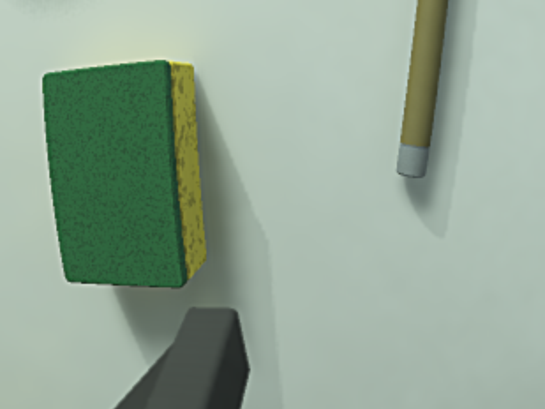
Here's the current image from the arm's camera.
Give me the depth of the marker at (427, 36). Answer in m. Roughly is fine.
0.19 metres.

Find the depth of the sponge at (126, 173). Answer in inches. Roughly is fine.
8 inches.

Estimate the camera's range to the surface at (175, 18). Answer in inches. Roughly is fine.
9 inches.

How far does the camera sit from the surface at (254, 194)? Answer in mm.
237 millimetres.

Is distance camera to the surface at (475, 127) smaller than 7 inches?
Nope.

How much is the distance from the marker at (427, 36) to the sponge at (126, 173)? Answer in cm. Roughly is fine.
14 centimetres.

